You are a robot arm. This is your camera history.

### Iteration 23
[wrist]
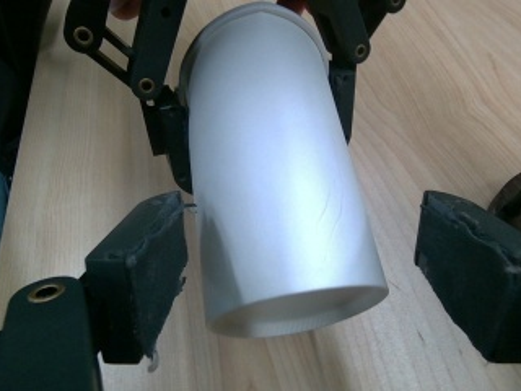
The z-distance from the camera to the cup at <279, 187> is 9.5 centimeters.
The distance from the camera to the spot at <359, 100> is 24.7 centimeters.
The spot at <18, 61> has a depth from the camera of 32.5 centimeters.
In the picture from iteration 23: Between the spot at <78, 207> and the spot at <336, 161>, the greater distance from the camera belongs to the spot at <78, 207>.

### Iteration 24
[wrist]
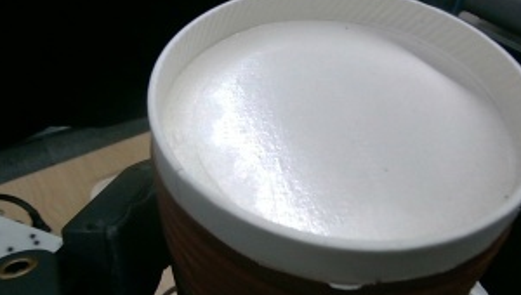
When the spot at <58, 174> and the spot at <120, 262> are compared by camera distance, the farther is the spot at <58, 174>.
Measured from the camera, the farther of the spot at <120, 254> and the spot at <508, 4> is the spot at <508, 4>.
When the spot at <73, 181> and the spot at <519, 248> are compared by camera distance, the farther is the spot at <73, 181>.
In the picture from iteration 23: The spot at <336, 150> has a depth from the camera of 10.6 centimeters.

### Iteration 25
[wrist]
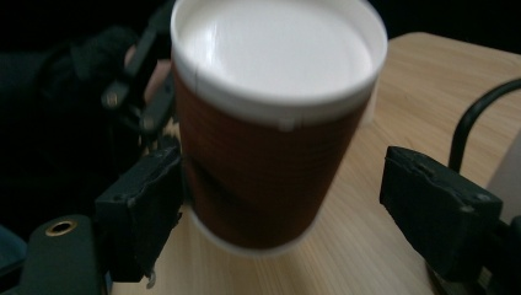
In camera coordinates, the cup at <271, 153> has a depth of 9.5 centimeters.
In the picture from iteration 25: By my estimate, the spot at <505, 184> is 14.1 centimeters from the camera.
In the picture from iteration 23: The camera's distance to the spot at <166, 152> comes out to 13.6 centimeters.
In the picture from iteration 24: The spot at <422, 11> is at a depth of 8.3 centimeters.
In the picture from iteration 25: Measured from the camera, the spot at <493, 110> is 31.7 centimeters away.
